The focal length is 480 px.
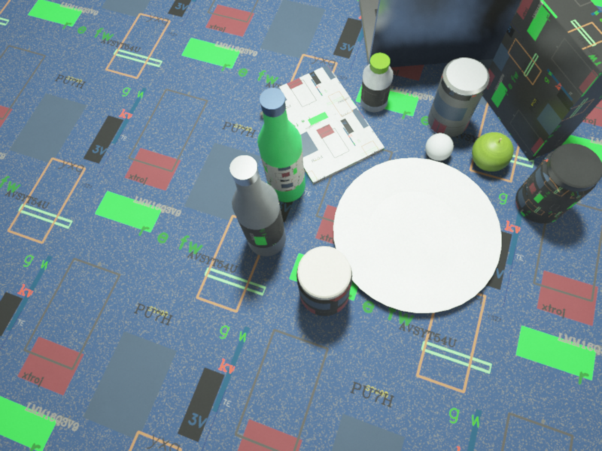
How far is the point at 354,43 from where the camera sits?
878mm

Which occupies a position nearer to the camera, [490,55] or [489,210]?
[489,210]

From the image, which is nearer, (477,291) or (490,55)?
(477,291)

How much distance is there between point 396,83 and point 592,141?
0.34 meters

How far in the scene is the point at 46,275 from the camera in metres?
0.74

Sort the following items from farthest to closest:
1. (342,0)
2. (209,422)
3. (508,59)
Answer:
(342,0), (508,59), (209,422)

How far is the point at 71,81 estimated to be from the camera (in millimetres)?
877

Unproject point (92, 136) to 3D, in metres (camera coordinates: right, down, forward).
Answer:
(-0.363, -0.155, 0.831)

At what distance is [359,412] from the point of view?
64.7cm

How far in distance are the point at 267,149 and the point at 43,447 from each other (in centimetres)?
50.6

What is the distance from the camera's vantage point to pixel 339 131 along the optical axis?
799 millimetres

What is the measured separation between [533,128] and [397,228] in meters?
0.26

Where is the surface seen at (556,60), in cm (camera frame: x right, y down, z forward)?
(33.7, -21.8, 63.0)

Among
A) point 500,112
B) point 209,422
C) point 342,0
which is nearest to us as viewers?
point 209,422

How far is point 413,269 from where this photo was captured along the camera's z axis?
28.05 inches

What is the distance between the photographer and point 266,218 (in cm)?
60.7

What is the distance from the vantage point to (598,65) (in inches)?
22.60

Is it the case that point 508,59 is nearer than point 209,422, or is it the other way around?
point 209,422

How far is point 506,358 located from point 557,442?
11.6 cm

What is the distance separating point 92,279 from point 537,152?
72.0 cm

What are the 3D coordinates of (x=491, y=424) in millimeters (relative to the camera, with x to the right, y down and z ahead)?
(253, 264, 634)

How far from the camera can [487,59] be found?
0.85 metres

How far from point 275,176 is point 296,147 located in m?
0.07
